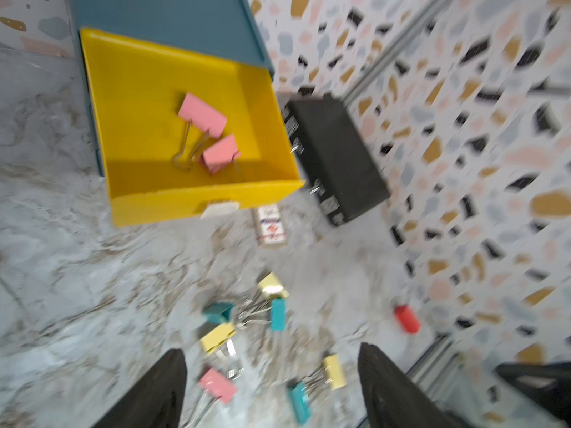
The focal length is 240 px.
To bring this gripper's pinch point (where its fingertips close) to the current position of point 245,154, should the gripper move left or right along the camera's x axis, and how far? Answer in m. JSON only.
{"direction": "left", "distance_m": 0.048}

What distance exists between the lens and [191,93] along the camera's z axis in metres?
0.286

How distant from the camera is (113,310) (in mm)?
299

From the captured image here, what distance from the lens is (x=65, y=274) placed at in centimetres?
28.5

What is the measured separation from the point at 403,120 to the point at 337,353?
0.592m

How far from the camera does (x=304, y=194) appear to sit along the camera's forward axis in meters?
0.570

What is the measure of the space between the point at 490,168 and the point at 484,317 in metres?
0.354

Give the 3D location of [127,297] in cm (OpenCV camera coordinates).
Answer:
(-21.6, 10.7, 31.2)

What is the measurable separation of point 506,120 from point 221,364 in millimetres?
718

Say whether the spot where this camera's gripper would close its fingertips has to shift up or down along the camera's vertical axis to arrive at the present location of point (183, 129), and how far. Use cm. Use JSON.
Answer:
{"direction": "up", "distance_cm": 14.4}

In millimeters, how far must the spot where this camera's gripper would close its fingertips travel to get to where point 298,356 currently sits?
376

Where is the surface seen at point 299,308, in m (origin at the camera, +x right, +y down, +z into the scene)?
(0.026, 0.170, 0.455)

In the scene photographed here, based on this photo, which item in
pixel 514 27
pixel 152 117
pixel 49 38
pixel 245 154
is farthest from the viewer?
pixel 514 27

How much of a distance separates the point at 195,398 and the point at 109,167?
298mm

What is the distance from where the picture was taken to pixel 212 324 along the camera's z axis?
14.17 inches

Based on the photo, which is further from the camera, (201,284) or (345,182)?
(345,182)

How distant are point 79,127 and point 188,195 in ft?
0.997

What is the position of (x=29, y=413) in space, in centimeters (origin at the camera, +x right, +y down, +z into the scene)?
(-27.0, 19.7, 22.9)

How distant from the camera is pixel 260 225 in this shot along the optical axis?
45.1 centimetres

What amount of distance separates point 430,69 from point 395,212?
0.358 metres

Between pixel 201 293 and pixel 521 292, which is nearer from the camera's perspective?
pixel 201 293

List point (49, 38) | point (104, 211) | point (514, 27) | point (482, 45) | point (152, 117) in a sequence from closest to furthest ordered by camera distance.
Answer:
point (152, 117) → point (104, 211) → point (49, 38) → point (514, 27) → point (482, 45)

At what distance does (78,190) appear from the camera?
32.5 centimetres

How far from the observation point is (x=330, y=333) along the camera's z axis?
0.473 metres

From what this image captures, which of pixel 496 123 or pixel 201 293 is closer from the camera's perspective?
pixel 201 293

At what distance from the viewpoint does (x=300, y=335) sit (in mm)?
436

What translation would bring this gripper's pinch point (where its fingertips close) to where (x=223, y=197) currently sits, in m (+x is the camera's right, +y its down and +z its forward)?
(-0.054, -0.068, 0.132)
